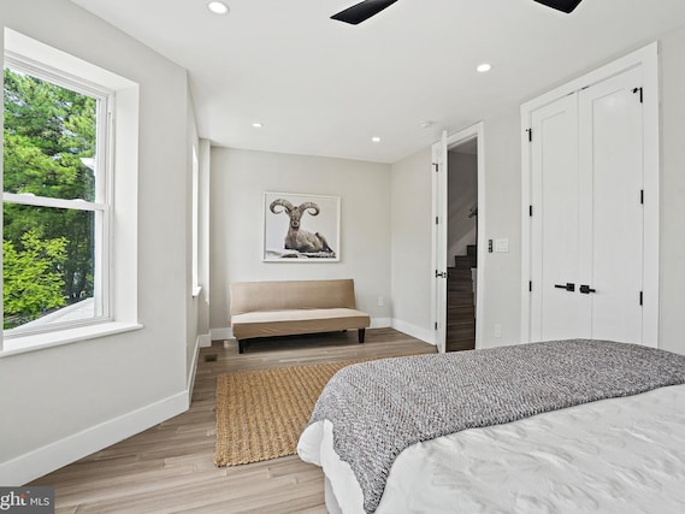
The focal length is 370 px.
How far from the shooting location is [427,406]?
3.48 ft

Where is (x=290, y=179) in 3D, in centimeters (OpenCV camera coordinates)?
(-70, -106, 507)

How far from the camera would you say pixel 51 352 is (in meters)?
1.94

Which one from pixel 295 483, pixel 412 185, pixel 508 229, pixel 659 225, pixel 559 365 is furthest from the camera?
pixel 412 185

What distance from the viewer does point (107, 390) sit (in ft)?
7.26

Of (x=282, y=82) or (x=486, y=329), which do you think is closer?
(x=282, y=82)

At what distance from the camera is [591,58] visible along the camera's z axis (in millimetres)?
2442

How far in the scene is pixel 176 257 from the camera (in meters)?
2.65

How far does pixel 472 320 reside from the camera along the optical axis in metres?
5.04

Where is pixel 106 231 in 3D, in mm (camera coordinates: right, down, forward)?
(-1474, -159, 2367)

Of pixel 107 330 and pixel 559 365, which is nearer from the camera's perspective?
pixel 559 365

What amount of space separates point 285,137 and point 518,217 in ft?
8.90

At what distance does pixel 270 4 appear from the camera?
6.59 feet

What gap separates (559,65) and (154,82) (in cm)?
280

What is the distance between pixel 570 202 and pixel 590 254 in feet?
1.40

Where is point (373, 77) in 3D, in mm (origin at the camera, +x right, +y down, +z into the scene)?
(246, -1379, 2821)

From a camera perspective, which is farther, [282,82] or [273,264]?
[273,264]

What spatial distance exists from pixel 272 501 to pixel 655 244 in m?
2.57

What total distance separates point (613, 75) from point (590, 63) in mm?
182

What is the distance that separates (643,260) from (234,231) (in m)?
4.22

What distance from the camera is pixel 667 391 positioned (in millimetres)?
1133

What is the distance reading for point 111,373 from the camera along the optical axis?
7.33 feet

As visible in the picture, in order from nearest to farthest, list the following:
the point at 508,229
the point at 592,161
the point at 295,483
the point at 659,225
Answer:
the point at 295,483 → the point at 659,225 → the point at 592,161 → the point at 508,229
